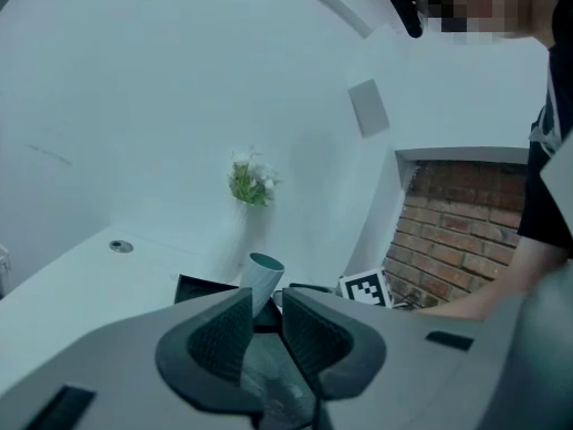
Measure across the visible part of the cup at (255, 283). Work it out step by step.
Actual size ≈ 7.1 cm
Opposite edges: (241, 275), (273, 293)
Size in the image = √((273 − 241)² + (293 − 275)²) = 37 px
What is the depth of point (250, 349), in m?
0.240
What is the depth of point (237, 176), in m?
0.454
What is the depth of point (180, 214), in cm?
49.6
